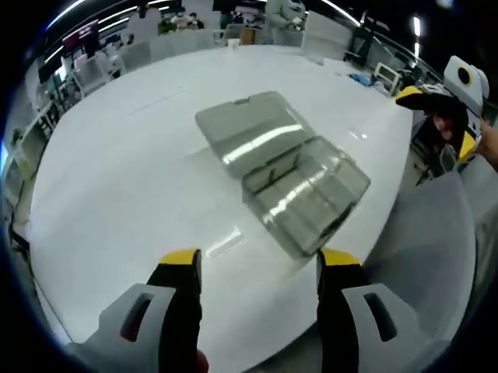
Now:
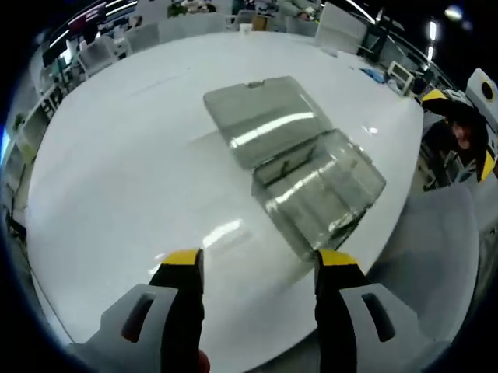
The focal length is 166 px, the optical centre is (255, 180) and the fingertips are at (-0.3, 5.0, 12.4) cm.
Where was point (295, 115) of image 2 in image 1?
[282, 128]
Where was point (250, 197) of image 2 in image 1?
[242, 205]
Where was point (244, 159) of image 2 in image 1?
[235, 171]
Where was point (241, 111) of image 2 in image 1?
[230, 127]
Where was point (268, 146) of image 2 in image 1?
[257, 157]
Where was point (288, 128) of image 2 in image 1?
[276, 140]
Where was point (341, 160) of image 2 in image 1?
[327, 165]
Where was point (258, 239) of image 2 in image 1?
[251, 243]
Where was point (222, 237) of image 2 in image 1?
[216, 243]
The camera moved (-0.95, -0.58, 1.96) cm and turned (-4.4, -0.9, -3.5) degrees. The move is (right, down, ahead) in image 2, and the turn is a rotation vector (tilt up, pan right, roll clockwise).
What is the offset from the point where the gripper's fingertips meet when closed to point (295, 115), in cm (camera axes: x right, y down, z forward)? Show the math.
In image 1: (282, 128)
Lens distortion: small
Without the rotation = (282, 128) rotated by (4.4, 0.9, 3.5) degrees = (289, 115)
Shift in x = 289 - 295 = -6 px, too small to triangulate
Estimated depth ~ 23.0 cm
Right of the camera ~ 5.9 cm
Down from the camera ~ -9.8 cm
From the fingertips = (right, down, depth) - fingertips = (5.9, -9.8, 23.0) - (-0.3, 5.0, 12.4) = (6.2, -14.8, 10.6) cm
Between the fingers? no
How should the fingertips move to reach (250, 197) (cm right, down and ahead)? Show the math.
In image 1: (242, 205)
Lens distortion: small
Without the rotation = (242, 205) rotated by (4.4, 0.9, 3.5) degrees = (244, 191)
Shift in x = 244 - 250 = -6 px, too small to triangulate
Estimated depth ~ 20.5 cm
Right of the camera = (x - centre x) * depth / focal length = (250 - 255) * 20.5 / 166 = -0.6 cm
Down from the camera = (y - centre y) * depth / focal length = (197 - 180) * 20.5 / 166 = 2.1 cm
From the fingertips = (right, down, depth) - fingertips = (-0.6, 2.1, 20.5) - (-0.3, 5.0, 12.4) = (-0.3, -2.9, 8.1) cm
Between the fingers? no
